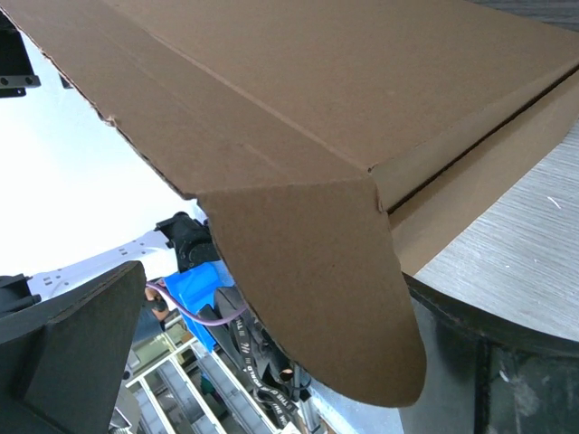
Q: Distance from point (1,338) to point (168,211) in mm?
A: 896
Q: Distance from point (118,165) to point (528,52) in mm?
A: 778
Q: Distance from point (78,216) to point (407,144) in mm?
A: 819
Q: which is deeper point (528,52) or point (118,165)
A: point (118,165)
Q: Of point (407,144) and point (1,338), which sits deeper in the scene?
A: point (407,144)
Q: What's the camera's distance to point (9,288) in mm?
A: 470
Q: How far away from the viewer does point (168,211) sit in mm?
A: 933
